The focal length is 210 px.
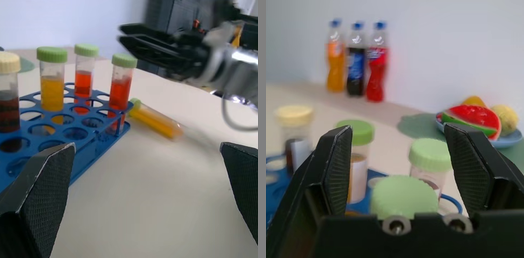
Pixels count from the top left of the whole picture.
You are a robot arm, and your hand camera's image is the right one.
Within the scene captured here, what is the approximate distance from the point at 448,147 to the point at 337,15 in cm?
80.5

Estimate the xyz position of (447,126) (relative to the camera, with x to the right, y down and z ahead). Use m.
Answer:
(0.026, -0.001, 0.109)

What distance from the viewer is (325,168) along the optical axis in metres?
0.067

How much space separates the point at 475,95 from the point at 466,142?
1.866 ft

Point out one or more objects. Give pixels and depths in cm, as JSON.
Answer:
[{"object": "green cap", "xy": [404, 197], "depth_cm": 10.0}]

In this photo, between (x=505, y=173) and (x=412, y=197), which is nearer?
(x=505, y=173)

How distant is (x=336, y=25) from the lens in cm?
73.2

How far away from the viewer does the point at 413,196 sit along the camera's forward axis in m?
0.100

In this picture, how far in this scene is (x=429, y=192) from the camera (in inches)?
3.92

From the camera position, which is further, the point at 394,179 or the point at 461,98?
the point at 461,98

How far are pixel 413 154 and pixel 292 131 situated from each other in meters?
0.118

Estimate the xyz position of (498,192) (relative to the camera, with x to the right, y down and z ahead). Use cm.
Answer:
(3.2, 2.0, 6.7)

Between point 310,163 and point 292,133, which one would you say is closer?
point 310,163

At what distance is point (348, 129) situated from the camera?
0.343 ft

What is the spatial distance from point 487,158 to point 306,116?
17.4cm

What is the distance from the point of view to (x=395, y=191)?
0.105 meters

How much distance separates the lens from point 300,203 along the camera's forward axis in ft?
0.193

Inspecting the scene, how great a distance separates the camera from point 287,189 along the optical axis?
0.203ft
